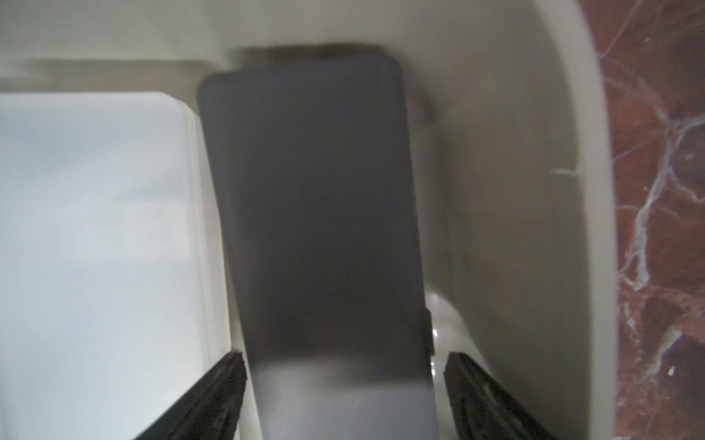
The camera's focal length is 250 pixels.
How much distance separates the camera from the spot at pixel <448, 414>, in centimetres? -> 12.2 cm
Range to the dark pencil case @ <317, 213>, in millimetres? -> 85 mm
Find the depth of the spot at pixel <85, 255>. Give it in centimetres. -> 10.6 cm
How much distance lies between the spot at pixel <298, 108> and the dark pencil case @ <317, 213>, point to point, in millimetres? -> 33 mm
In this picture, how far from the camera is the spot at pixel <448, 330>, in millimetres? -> 123 mm
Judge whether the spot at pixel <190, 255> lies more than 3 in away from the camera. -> yes
